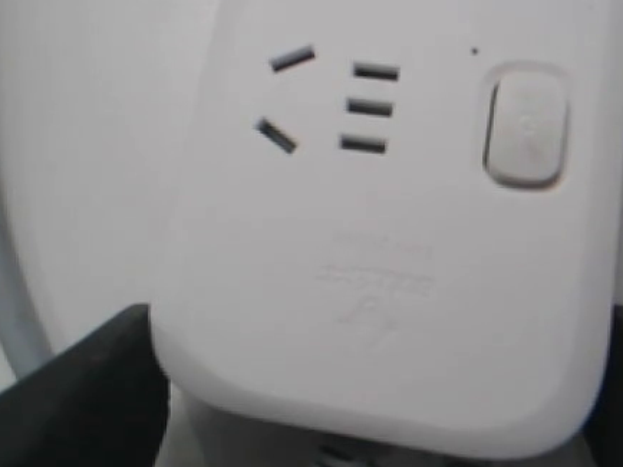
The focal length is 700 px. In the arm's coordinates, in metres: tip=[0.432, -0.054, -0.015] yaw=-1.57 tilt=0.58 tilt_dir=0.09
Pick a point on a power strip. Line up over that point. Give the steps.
Power strip: at (388, 272)
Where the gripper would land: (384, 386)
Gap right in the image ≈ 0.001 m
Gap up in the image ≈ 0.016 m
Image right, in the arm's axes = (cos(yaw), sin(yaw)) = (cos(-1.57), sin(-1.57)) = (0.001, -1.000)
Image up, in the arm's axes = (-sin(yaw), cos(yaw)) = (1.000, 0.001)
Move = gap right · image right + gap up · image up = 0.001 · (0.001, -1.000) + 0.016 · (1.000, 0.001) = (0.016, -0.001) m
Goal = tip + move = (0.432, -0.054) + (0.016, -0.001) = (0.448, -0.055) m
Distance to move = √(0.016² + (-0.001)²) = 0.016 m
Already lined up (within 0.02 m)? 0.016 < 0.02, so yes
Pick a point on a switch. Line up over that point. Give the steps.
Switch: at (526, 144)
Where the gripper would land: (384, 386)
Gap right in the image ≈ 0.022 m
Gap up in the image ≈ 0.035 m
Image right, in the arm's axes = (cos(yaw), sin(yaw)) = (cos(-1.57), sin(-1.57)) = (0.001, -1.000)
Image up, in the arm's axes = (-sin(yaw), cos(yaw)) = (1.000, 0.001)
Move = gap right · image right + gap up · image up = 0.022 · (0.001, -1.000) + 0.035 · (1.000, 0.001) = (0.035, -0.022) m
Goal = tip + move = (0.432, -0.054) + (0.035, -0.022) = (0.467, -0.076) m
Distance to move = √(0.035² + (-0.022)²) = 0.041 m
Already lined up (within 0.02 m)? 0.041 ≥ 0.02, so no
